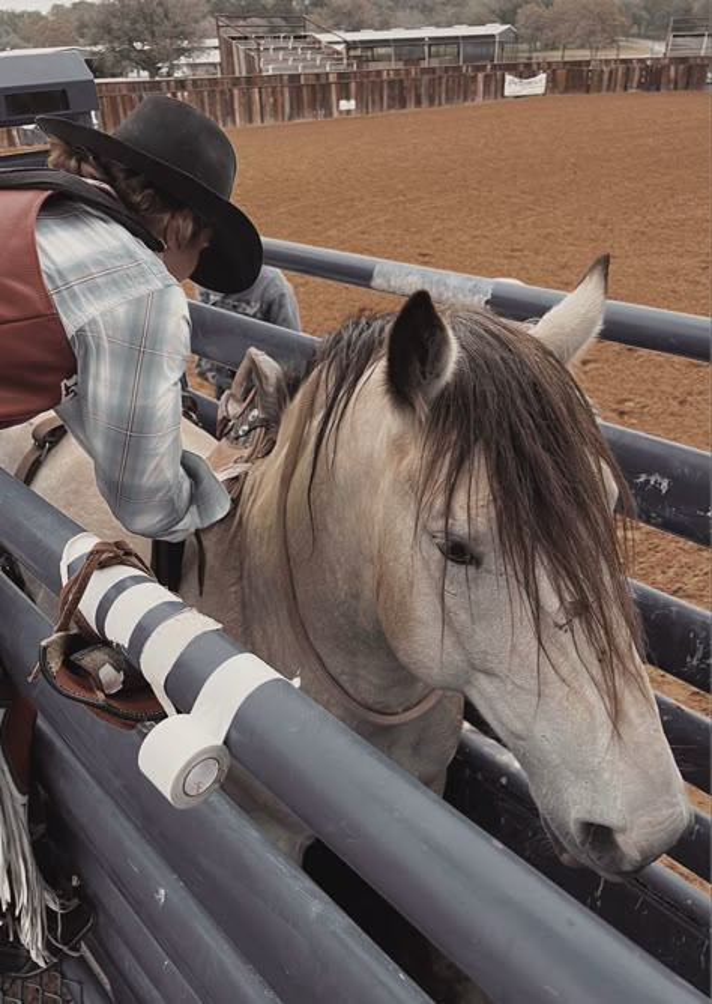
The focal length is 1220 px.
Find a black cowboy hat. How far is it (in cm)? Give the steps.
Position in the image: (182, 176)
Opposite edges: (56, 116), (260, 266)
Size in pixels = sqrt((260 - 56)**2 + (266 - 116)**2) = 253 px
Real size ~ 36.0 cm
Depth = focal length * real size / size in pixels = 1220 * 36.0 / 253 = 173.6 cm
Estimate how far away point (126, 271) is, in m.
1.461
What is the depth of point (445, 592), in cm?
140.2
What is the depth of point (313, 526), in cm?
161.1
